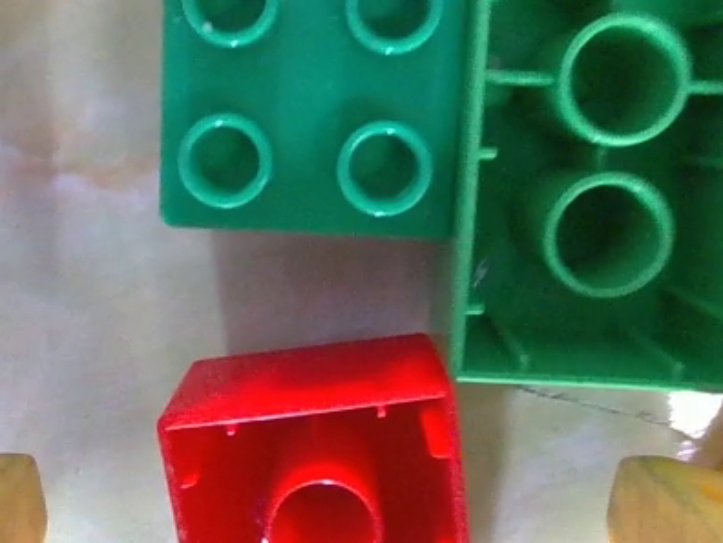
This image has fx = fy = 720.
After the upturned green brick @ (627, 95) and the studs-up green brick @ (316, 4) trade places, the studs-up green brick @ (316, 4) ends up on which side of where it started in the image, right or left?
right
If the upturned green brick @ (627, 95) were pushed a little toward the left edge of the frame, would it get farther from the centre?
no
